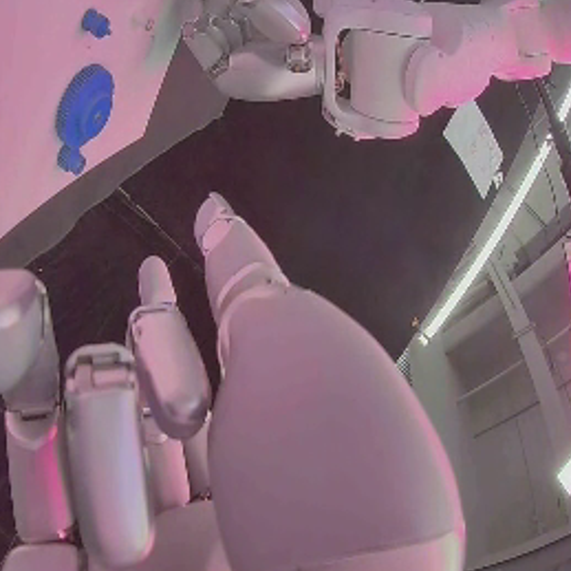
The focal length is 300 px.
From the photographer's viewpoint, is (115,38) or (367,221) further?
(367,221)

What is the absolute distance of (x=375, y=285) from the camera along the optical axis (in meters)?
1.145

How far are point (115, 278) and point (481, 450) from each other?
3229mm

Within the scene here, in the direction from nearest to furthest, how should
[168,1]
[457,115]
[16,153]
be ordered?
[16,153] < [168,1] < [457,115]

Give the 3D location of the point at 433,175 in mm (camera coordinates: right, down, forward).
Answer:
(576, -345, 1072)

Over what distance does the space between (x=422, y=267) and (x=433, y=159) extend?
0.339 meters

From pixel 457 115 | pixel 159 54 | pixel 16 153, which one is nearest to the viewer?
pixel 16 153

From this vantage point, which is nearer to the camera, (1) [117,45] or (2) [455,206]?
(1) [117,45]

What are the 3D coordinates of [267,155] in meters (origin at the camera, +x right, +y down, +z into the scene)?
(-0.054, -0.356, 0.988)

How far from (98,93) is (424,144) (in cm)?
113.4

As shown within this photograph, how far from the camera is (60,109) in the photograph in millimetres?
173

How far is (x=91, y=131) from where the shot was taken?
0.205m

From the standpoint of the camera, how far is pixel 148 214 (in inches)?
39.16

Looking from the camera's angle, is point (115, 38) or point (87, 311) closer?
point (115, 38)

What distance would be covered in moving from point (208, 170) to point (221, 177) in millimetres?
50

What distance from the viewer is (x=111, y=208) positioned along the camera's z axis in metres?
0.855

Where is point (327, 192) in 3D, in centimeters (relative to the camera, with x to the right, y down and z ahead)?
(15.3, -26.7, 106.3)

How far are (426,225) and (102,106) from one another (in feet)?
3.769

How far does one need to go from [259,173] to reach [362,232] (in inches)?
16.36

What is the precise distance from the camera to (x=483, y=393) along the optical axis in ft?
8.636

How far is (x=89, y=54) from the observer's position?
0.568 ft

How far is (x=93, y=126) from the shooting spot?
20.5 centimetres

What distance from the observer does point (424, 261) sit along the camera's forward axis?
113.9cm
